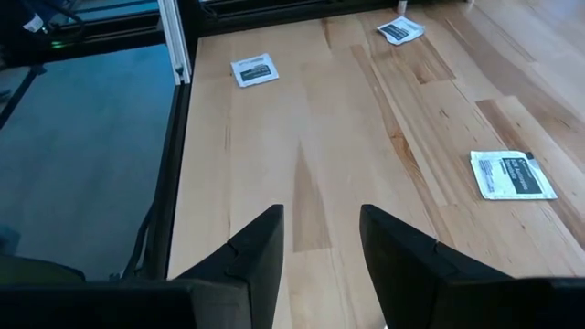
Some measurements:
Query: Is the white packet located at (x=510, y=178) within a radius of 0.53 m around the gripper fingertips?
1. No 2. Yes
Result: 2
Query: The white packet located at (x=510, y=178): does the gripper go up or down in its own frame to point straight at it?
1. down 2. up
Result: 1
